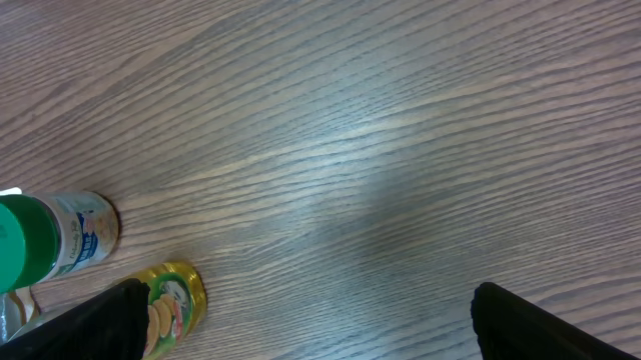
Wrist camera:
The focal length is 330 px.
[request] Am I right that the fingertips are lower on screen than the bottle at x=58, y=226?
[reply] yes
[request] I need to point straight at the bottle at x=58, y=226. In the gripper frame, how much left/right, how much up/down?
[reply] 0.185 m to the left and 0.055 m down
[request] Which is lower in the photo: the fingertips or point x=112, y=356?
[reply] point x=112, y=356
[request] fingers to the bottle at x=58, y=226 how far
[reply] roughly 0.228 m
